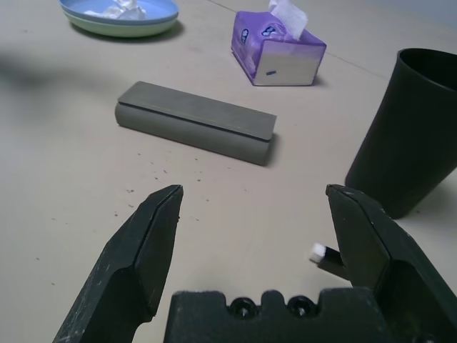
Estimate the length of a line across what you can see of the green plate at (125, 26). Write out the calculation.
Actual size ≈ 14.5 cm
Edges: (72, 23), (169, 29)
Size in the image = √((169 - 72)² + (29 - 23)²) = 97 px
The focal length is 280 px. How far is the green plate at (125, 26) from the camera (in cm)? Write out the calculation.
Depth = focal length × actual size / size in the image = 280 × 14.5 / 97 = 41.9 cm
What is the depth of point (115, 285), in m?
0.073
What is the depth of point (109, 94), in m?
0.315
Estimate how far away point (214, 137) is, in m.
0.262
